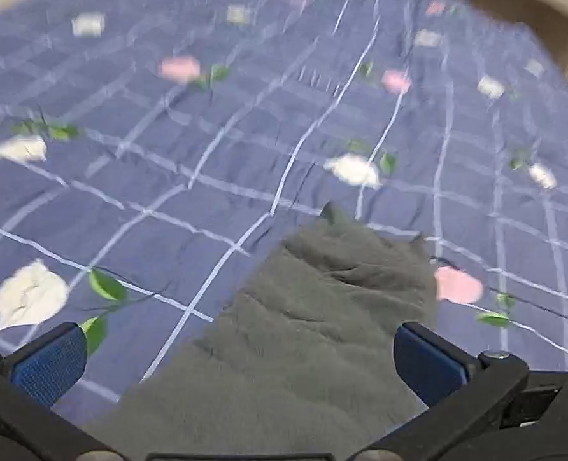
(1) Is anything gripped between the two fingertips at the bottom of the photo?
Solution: No, the fingers are wide apart and nothing is clamped between them.
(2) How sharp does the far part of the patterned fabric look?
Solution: Soft and blurry
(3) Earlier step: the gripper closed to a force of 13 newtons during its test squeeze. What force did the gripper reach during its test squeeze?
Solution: 13 newtons
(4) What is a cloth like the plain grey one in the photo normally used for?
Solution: A cloth like that is normally used for wiping or drying things.
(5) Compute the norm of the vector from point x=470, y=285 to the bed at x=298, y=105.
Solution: 25.7 centimetres or so.
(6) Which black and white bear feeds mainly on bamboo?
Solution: The giant panda
